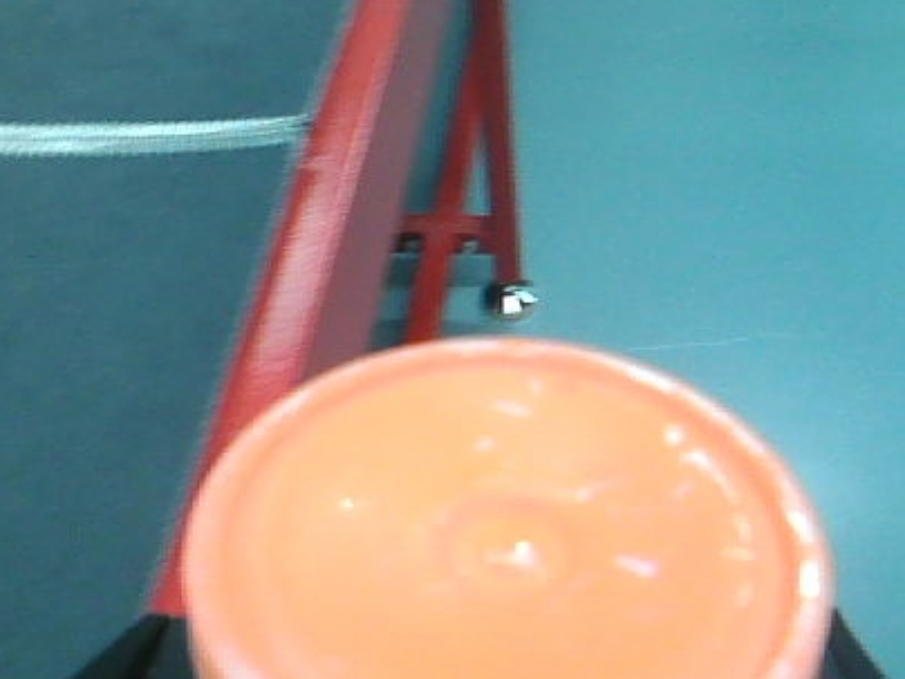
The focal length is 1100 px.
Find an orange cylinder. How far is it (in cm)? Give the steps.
Position in the image: (502, 554)
Endpoints: (191, 646), (823, 646)
Apparent size = 823 - 191 = 632 px
True size ≈ 4.8 cm
Depth = focal length * true size / apparent size = 1100 * 4.8 / 632 = 8.4 cm
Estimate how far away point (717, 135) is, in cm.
175.7
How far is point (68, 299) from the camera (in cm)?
55.5
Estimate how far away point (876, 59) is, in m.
1.85
